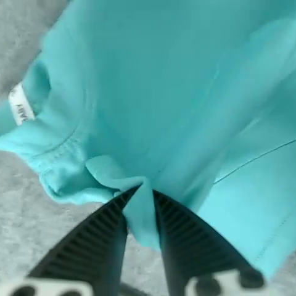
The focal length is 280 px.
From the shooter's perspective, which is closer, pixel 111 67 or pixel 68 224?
pixel 111 67

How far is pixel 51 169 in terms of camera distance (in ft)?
0.527

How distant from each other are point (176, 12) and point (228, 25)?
3.0 centimetres

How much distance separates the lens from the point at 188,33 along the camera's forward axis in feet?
0.509

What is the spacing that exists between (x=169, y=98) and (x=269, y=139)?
66 mm

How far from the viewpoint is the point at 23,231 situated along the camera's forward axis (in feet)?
0.752

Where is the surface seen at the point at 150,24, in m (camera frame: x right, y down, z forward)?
(0.001, -0.068, 0.154)

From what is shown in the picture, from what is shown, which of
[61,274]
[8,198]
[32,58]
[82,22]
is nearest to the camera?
[61,274]

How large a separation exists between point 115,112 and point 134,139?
2.0 centimetres

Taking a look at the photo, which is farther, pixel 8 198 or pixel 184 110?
pixel 8 198

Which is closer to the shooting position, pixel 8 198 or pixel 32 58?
pixel 32 58

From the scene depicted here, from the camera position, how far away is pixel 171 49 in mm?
158

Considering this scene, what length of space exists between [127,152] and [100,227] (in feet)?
0.243

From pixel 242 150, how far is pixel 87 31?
0.370ft

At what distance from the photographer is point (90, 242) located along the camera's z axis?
9.5 centimetres

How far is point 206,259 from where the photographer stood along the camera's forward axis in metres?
0.085

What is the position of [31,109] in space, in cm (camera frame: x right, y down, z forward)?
(-6.4, -2.1, 15.7)

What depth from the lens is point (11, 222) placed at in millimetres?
227

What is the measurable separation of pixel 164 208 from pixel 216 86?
8.3cm

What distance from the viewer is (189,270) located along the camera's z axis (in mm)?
82

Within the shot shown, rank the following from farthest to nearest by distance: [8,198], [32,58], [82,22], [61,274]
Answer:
[8,198] → [32,58] → [82,22] → [61,274]

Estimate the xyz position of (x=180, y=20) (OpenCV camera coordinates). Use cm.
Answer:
(1.8, -7.0, 15.3)

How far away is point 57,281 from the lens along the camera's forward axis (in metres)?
0.077
